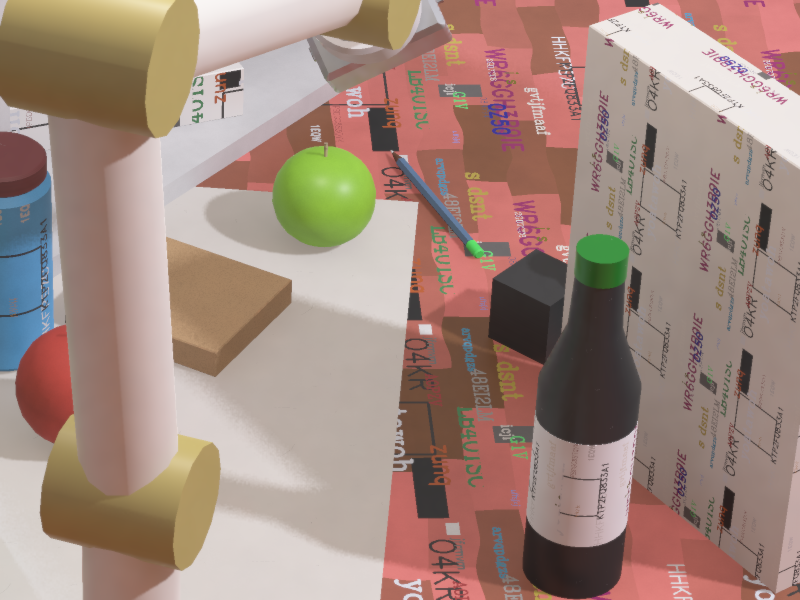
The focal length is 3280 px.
The camera's distance to the pencil near x=439, y=206 is greater than its distance to the spot at x=794, y=314 by 42 centimetres.
From the viewpoint of this photo, the bottle near x=584, y=435 is 188 centimetres away.
Seen from the camera, the spot at x=546, y=121 lies at a depth of 240 centimetres.
The spot at x=789, y=458 has a depth from the camera of 191 centimetres.
In camera coordinates, the spot at x=479, y=52 has a depth of 248 centimetres.
For the spot at x=77, y=182 versus the block near x=529, y=305, the deeper object is the block near x=529, y=305.
The spot at x=324, y=207 has a depth from the camera of 221 centimetres.
